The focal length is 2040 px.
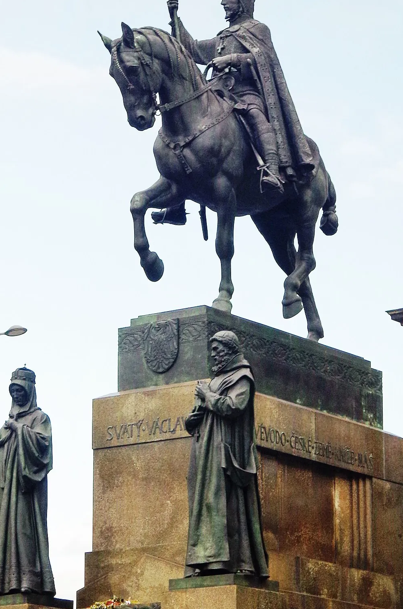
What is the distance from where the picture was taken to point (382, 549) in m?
23.6

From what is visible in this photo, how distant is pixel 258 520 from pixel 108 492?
2652mm

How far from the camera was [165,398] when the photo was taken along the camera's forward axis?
72.4ft

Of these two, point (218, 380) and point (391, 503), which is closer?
point (218, 380)

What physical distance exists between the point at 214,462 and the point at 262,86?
5780 millimetres

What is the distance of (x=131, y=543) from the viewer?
21.8 meters

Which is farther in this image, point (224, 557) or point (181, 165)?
point (181, 165)

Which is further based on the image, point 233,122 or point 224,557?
point 233,122

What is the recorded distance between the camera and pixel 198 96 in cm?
2333

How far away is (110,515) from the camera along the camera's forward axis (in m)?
22.1

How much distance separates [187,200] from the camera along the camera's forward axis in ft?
78.1

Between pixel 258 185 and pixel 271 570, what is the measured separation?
5.01 meters

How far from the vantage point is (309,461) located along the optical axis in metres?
22.7

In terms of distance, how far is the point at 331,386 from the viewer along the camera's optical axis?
24.0 m

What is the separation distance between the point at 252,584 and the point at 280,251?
654 centimetres

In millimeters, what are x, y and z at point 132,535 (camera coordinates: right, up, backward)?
(-738, -2479, -21810)

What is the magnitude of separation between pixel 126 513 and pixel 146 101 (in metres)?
4.57

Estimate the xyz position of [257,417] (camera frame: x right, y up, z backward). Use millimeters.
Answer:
(603, -1219, -22016)

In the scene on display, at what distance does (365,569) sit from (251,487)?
11.9 feet

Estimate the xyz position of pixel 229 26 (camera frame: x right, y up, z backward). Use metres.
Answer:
(0.34, 3.36, -24.71)

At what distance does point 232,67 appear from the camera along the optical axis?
23.9m
